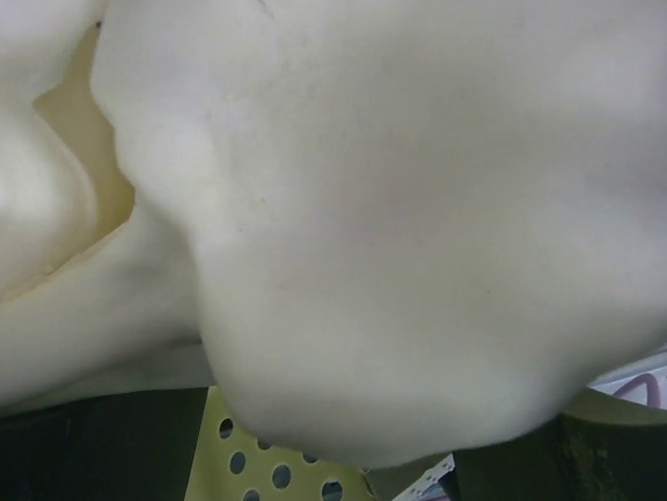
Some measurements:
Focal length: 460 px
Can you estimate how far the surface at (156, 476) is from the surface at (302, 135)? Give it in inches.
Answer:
Approximately 3.4 inches.
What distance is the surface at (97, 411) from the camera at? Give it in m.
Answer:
Approximately 0.077 meters.
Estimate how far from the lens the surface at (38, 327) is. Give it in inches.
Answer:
Approximately 2.3 inches.
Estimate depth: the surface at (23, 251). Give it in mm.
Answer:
Approximately 63 millimeters.
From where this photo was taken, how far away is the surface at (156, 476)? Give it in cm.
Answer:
Approximately 10.1 centimeters.
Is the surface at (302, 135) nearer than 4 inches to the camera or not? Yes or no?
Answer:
Yes.
